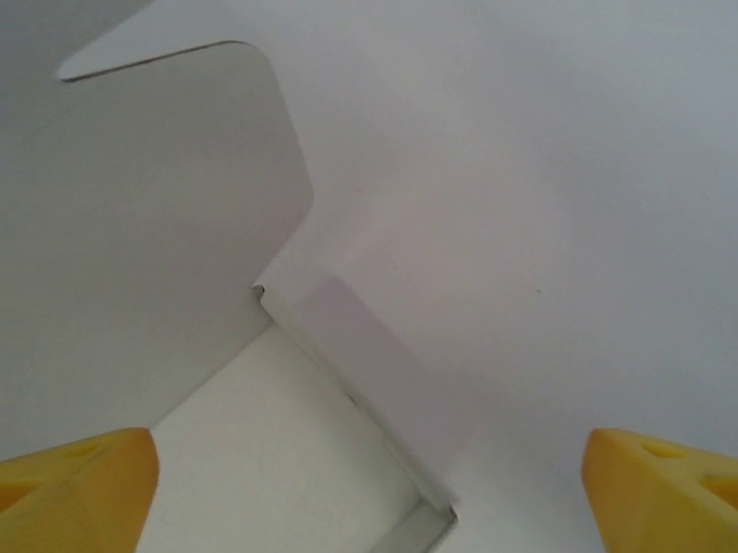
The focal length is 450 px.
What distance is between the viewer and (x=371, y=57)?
0.232 meters

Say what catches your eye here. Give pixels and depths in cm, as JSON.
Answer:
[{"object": "low folded wall", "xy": [341, 379], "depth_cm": 18.9}]

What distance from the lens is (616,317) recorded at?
19.6cm

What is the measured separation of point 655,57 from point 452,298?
0.173 meters

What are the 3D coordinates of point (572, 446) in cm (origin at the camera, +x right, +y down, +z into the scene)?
(8.2, 6.9, 18.2)

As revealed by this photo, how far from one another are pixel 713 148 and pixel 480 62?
122mm

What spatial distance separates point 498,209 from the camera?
0.210 m

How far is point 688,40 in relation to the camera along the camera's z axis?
0.237 m

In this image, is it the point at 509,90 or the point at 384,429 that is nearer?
the point at 384,429

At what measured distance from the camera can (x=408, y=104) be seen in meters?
0.224

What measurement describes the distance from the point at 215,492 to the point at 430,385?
0.096m

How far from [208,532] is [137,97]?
0.204 meters

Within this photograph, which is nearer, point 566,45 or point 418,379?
point 418,379

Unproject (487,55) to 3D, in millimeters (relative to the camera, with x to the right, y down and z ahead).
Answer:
(60, -115, 233)

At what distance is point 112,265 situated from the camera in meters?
0.202

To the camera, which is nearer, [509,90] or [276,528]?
[276,528]

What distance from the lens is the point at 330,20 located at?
23.8cm

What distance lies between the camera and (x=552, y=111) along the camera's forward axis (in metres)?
0.224
